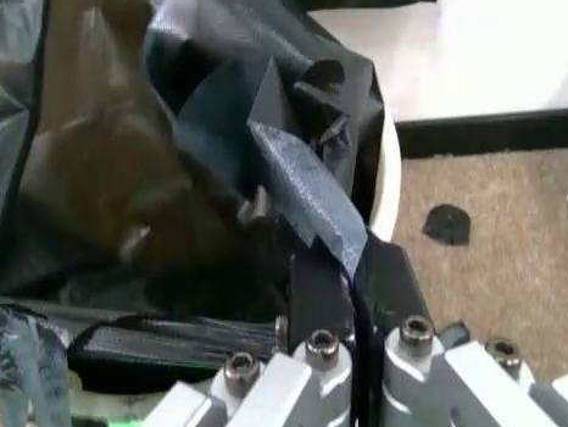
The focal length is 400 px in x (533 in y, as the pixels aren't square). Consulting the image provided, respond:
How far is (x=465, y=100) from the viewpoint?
0.614 metres

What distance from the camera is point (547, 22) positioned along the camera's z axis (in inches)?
21.10

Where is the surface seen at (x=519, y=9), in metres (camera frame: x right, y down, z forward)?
(0.321, -0.208, 0.532)

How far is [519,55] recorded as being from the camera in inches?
22.26

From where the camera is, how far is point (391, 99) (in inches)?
24.53

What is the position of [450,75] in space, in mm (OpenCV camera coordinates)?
(251, -157, 594)

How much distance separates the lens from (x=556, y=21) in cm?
53.5

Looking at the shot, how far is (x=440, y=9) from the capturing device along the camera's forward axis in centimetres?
54.4

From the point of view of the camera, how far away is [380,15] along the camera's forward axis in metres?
0.554

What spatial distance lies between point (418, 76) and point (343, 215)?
54.1 centimetres

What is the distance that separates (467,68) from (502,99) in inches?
2.93

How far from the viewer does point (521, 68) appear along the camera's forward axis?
57.5cm

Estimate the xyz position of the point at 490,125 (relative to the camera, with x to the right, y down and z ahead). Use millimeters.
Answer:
(328, -105, 621)

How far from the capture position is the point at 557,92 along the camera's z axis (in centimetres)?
58.9
